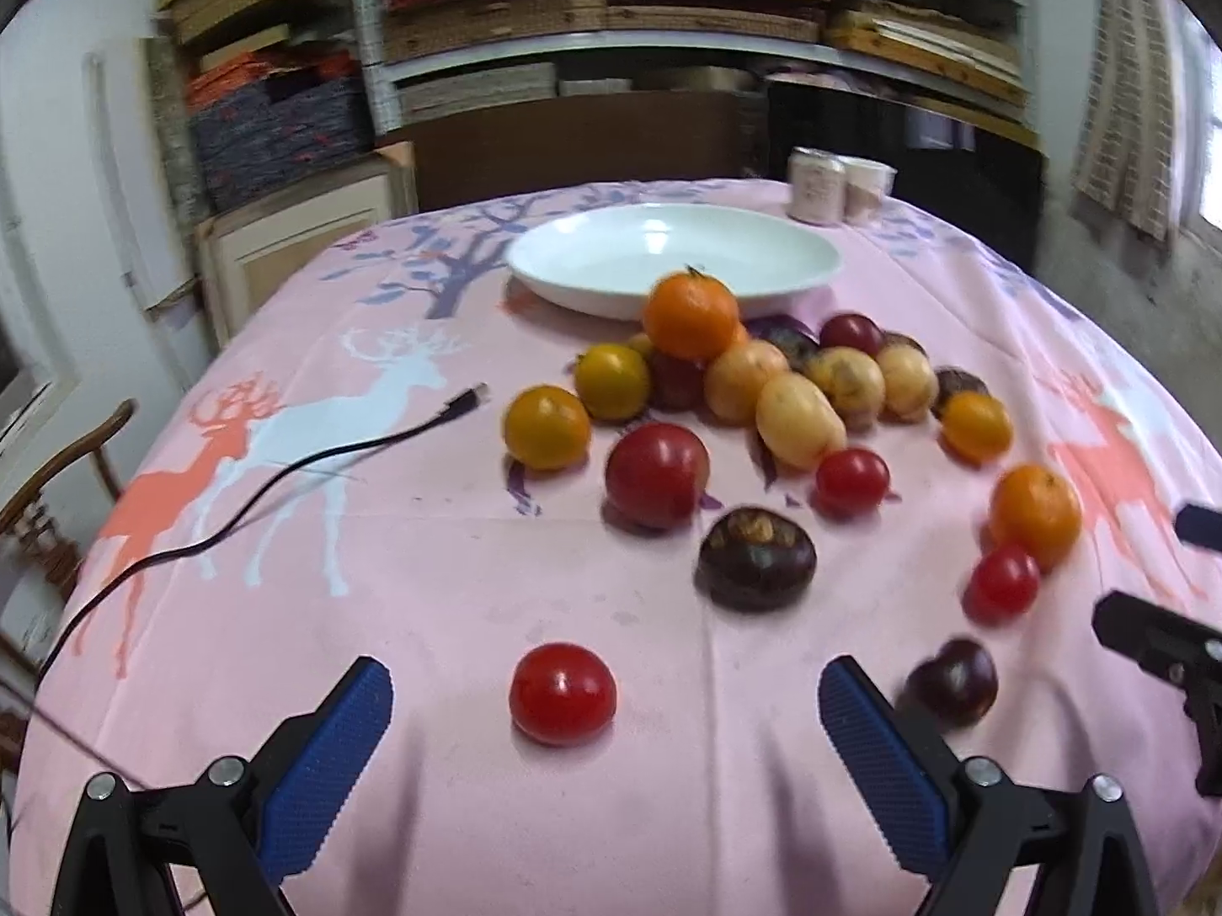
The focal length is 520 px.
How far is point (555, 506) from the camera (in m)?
0.216
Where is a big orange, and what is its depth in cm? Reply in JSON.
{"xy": [1034, 505], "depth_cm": 15.4}
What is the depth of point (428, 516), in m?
0.216
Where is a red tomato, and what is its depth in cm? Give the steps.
Position in the image: (562, 694)
Edge pixels: (509, 694), (616, 694)
Apparent span = 616 - 509 = 107 px
Physical span ≈ 3.0 cm
Distance from the camera = focal length * physical span / apparent span = 520 * 3.0 / 107 = 14.6 cm
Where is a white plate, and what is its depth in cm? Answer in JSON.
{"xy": [594, 262], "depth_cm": 39.6}
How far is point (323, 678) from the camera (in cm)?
16.3
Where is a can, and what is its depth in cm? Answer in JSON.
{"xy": [814, 171], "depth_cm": 45.2}
